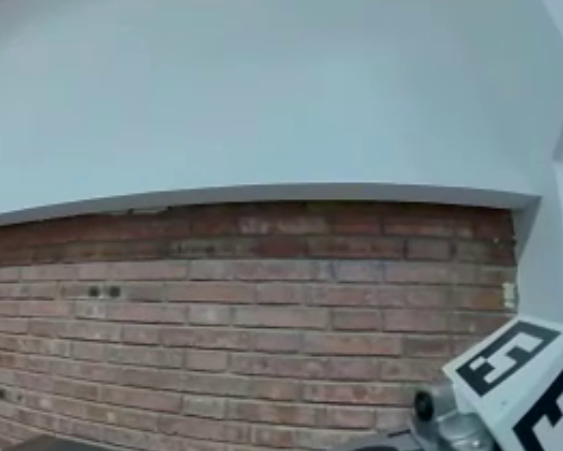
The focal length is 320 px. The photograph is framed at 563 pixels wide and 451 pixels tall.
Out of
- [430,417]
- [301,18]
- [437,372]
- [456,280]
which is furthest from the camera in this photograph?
[301,18]

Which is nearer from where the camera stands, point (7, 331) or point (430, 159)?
point (430, 159)

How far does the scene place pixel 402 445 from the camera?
172 mm

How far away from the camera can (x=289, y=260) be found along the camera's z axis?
81.0cm

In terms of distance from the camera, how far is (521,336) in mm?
169

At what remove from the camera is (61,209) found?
79.9 centimetres

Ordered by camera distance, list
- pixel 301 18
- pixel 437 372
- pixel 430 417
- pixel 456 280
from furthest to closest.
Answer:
pixel 301 18, pixel 456 280, pixel 437 372, pixel 430 417

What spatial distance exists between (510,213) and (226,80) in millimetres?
801

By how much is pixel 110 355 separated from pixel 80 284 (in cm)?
23.7

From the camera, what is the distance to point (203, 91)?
32.10 inches

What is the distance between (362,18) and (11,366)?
1.490 m

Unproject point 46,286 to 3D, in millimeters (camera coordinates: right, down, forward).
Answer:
(-729, 162, 838)

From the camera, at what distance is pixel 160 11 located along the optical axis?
0.940m

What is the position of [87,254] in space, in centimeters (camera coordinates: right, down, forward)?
(-57.2, 6.6, 85.7)

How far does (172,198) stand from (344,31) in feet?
2.059

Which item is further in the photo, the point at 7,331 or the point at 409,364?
the point at 7,331

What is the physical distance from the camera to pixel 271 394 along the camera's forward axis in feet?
2.345

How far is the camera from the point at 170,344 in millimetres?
764

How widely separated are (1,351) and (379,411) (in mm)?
1192

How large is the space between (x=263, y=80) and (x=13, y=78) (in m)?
0.948

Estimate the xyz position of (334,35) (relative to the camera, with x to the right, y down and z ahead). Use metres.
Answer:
(0.146, -0.502, 0.842)

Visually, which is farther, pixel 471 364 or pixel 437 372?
pixel 437 372

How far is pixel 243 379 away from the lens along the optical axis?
728mm
